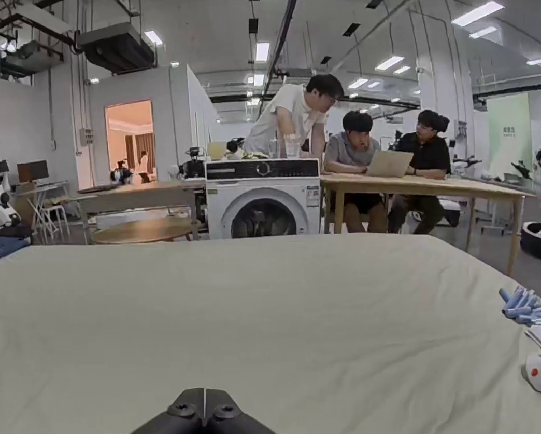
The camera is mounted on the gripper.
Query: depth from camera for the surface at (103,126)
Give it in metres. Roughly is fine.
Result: 5.7
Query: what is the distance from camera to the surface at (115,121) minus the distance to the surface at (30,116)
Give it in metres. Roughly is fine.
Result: 1.6
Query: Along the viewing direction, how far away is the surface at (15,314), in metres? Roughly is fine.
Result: 0.4
